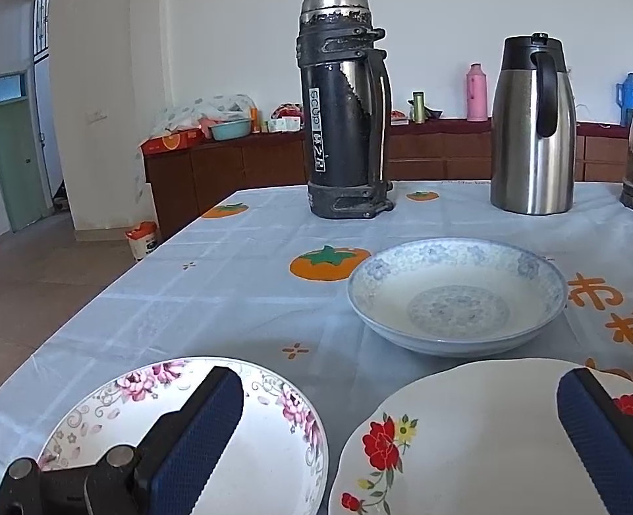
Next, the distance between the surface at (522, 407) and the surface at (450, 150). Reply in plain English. About 2.08 metres, straight-line.
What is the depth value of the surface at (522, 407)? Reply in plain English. The camera is 0.19 metres from the surface at (522, 407).
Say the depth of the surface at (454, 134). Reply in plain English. Depth: 2.07 metres.
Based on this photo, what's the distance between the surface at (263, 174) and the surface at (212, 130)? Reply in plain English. My estimate is 0.50 metres.
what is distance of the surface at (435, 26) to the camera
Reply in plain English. About 2.15 metres.
